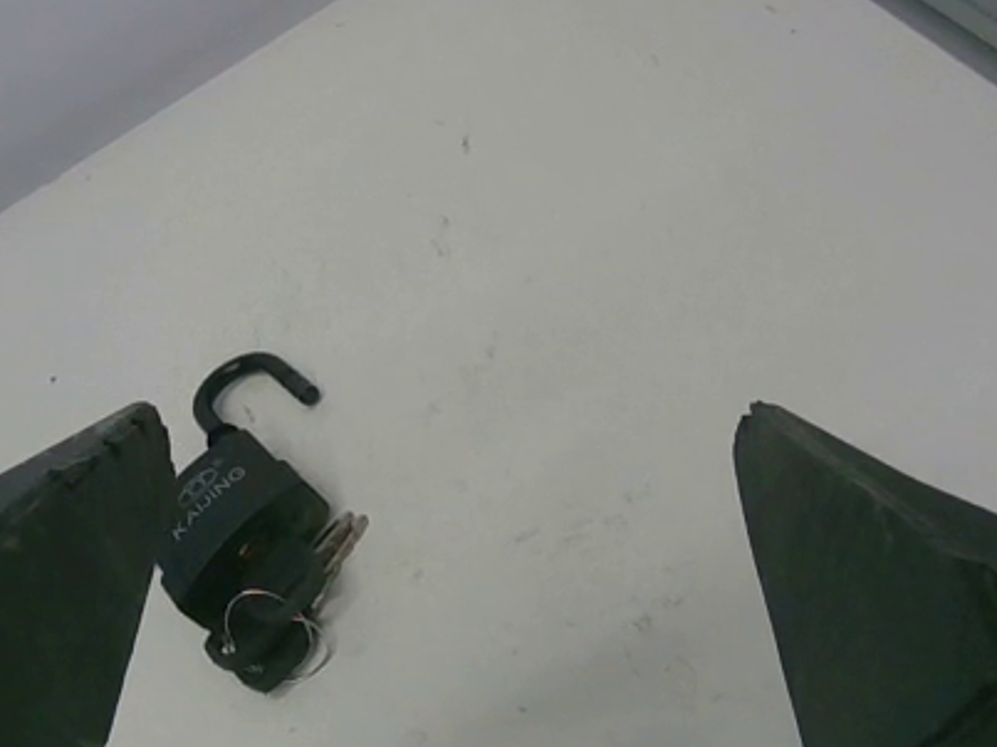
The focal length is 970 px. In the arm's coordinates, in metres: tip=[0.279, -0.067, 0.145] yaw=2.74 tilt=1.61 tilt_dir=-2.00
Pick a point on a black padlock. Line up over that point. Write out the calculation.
Black padlock: at (253, 552)
Where the gripper would land: (697, 711)
Offset right in the image ≈ -0.129 m
Offset up in the image ≈ 0.063 m
Image right, in the arm's axes = (cos(yaw), sin(yaw)) = (cos(2.74), sin(2.74)) = (-0.920, 0.391)
Image up, in the arm's axes = (-sin(yaw), cos(yaw)) = (-0.391, -0.920)
Move = offset right * image right + offset up * image up = -0.129 * (-0.920, 0.391) + 0.063 * (-0.391, -0.920) = (0.094, -0.108) m
Goal = tip + move = (0.279, -0.067) + (0.094, -0.108) = (0.373, -0.175) m
Length of the move = sqrt(0.094^2 + (-0.108)^2) = 0.143 m
Already lined up (within 0.02 m)? 0.143 >= 0.02, so no
